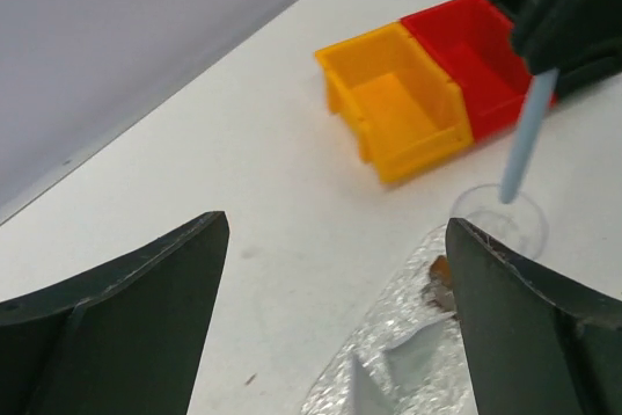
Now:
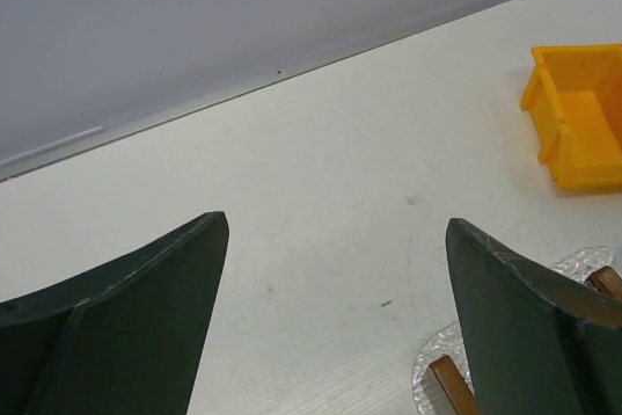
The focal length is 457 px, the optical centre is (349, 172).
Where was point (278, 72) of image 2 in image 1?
[66, 162]
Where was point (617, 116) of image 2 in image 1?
[418, 90]
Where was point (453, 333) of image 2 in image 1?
[331, 380]
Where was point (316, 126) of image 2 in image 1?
[122, 211]
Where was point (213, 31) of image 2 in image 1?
out of view
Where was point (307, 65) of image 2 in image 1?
[95, 144]
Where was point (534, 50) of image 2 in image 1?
[317, 54]
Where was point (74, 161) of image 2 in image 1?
out of view
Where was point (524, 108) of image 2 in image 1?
[332, 111]
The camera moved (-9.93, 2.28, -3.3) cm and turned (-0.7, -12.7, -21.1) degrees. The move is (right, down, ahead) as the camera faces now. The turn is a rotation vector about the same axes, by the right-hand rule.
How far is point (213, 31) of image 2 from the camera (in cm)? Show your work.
Same point in image 1: out of view, so can't triangulate
Depth by eye ≈ 59.9 cm
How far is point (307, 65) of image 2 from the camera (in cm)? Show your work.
Same point in image 1: (95, 144)
Lens distortion: small
Corrected for the turn = (95, 144) rotated by (0.7, 12.7, 21.1) degrees = (237, 76)
Shift in x = 237 - 307 = -70 px
Pixels from centre = 237 - 349 = -112 px
Depth = (focal length · move right - pixels from centre · move ahead) / shift = (457 · (-9.93) - (-112) · (-3.3)) / (-70) = (-4538.01 - 369.6) / (-70) = -4907.61 / (-70) = 70.1 cm
